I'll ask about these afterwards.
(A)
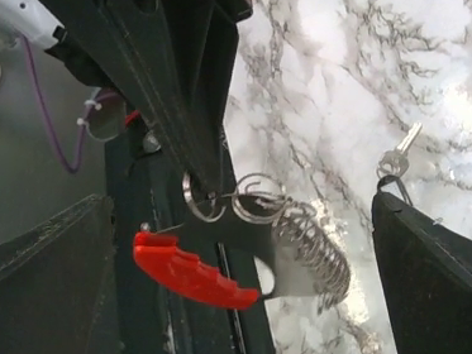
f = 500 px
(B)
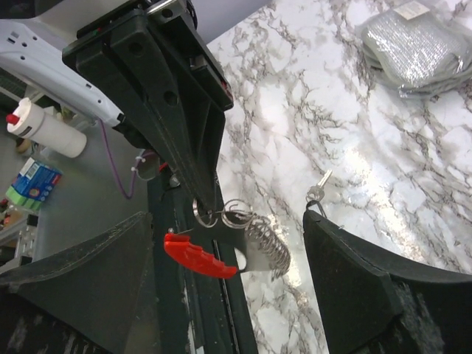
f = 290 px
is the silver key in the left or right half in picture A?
right
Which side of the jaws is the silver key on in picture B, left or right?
right
